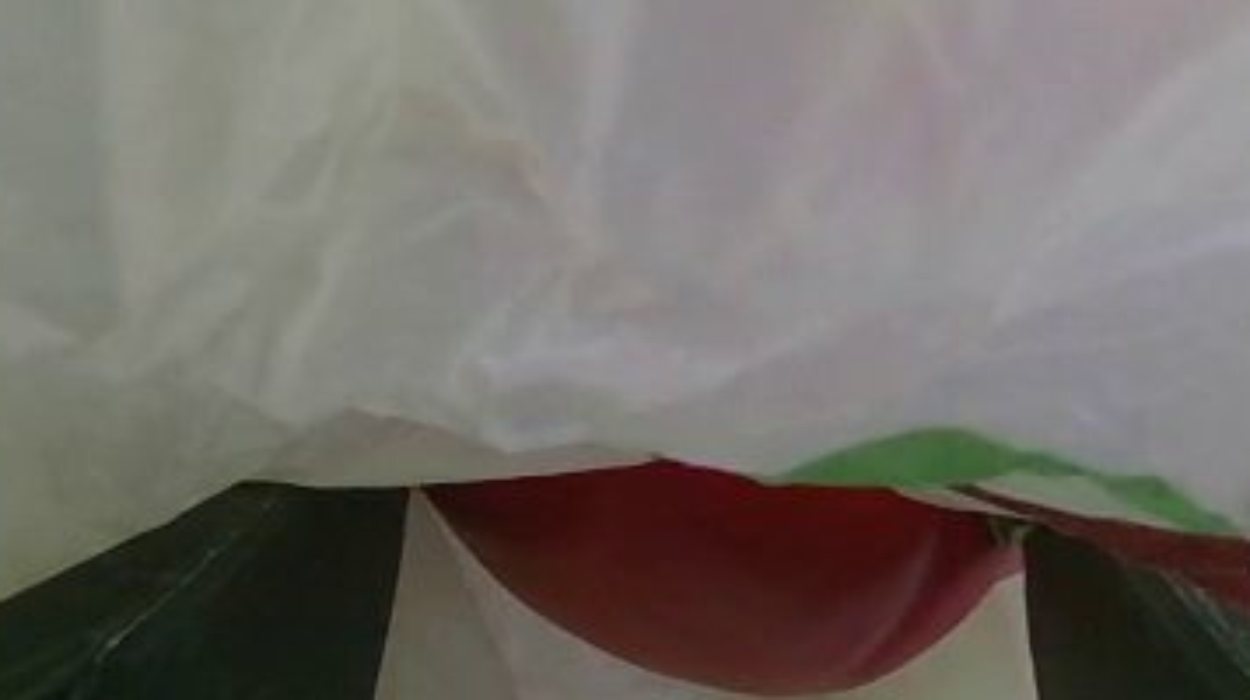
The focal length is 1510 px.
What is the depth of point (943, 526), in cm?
14.8
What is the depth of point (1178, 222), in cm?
15.6
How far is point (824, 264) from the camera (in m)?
0.146
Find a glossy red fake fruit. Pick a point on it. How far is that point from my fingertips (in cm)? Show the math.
Where the fingertips would meet: at (705, 457), depth: about 14.8 cm
Glossy red fake fruit: at (768, 589), depth: about 14.1 cm
Ahead = object depth - fingertip depth = 14.1 - 14.8 = -0.7 cm
Right of the fingertips: about 0.6 cm
Down from the fingertips: about 1.1 cm
Straight-line distance = sqrt(ahead^2 + right^2 + down^2) = sqrt((-0.7)^2 + 0.6^2 + 1.1^2) = 1.4 cm
